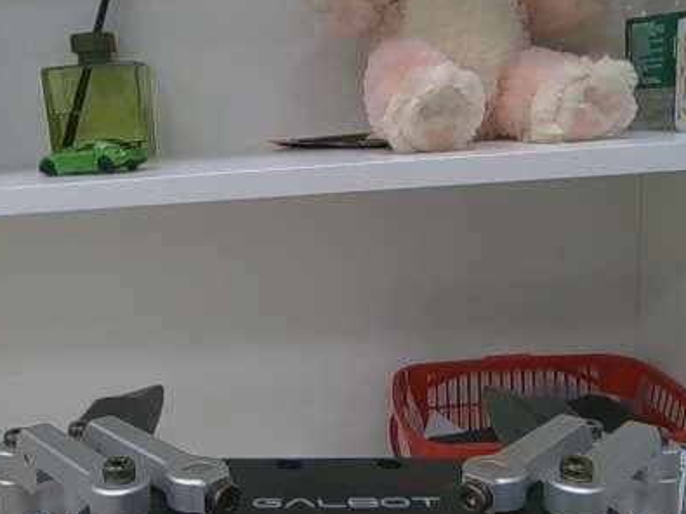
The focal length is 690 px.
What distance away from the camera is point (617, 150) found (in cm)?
43.6

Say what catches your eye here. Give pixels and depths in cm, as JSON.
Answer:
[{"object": "green diffuser bottle", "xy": [98, 103], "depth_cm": 60.8}]

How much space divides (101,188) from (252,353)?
32.0 cm

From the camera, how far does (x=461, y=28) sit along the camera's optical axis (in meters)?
0.520

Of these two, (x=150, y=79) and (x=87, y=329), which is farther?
(x=87, y=329)

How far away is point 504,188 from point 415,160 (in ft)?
0.890

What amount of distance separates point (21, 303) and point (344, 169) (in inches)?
17.05

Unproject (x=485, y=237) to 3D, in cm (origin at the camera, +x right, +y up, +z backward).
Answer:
(14.0, 2.0, -68.9)

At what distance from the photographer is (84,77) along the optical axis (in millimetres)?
604

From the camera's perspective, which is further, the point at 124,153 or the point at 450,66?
the point at 124,153

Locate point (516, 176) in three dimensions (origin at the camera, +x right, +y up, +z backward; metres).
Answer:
(0.109, 0.051, -0.439)

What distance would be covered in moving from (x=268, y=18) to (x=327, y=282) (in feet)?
0.860

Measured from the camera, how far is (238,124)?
0.657m

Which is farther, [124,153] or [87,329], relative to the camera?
[87,329]

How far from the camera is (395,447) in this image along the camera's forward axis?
65.5cm

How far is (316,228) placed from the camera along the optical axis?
0.679 metres

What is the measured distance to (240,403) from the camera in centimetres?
71.8

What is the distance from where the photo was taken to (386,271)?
692 millimetres
